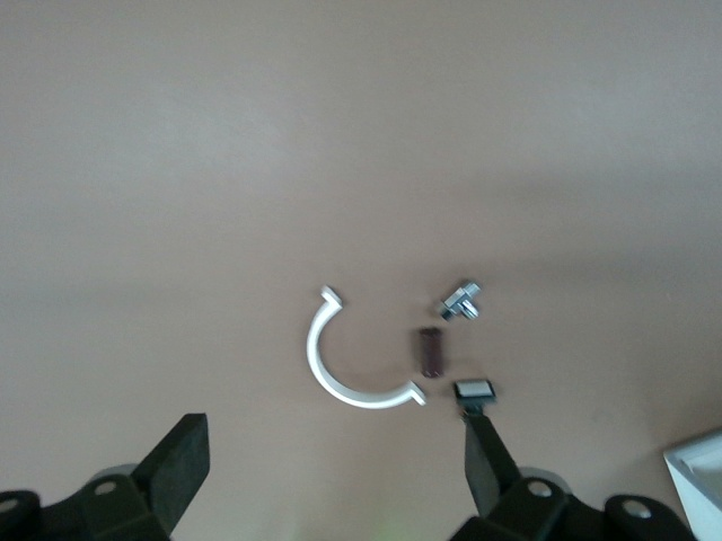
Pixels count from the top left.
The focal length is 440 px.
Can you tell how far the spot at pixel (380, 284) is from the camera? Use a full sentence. The spot at pixel (380, 284) lies at roughly 56.4 centimetres from the camera.
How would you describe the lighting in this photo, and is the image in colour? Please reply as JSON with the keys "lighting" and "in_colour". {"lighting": "soft and rather dim", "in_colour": true}
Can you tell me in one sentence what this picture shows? A few small items, including a curved white piece, a shiny metal fitting and a dark brown piece, lie on a plain beige-grey surface, with black gripper fingers at the bottom and part of a pale box at the lower right.
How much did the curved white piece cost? I can't tell from the photo what the curved white piece cost.
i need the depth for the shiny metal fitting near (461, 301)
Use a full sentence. In this image, the depth of the shiny metal fitting near (461, 301) is roughly 54.7 centimetres.
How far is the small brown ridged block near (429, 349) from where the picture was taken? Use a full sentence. The small brown ridged block near (429, 349) sits 55.8 centimetres from the camera.
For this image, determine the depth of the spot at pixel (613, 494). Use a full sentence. The z-distance from the camera to the spot at pixel (613, 494) is 63.4 centimetres.
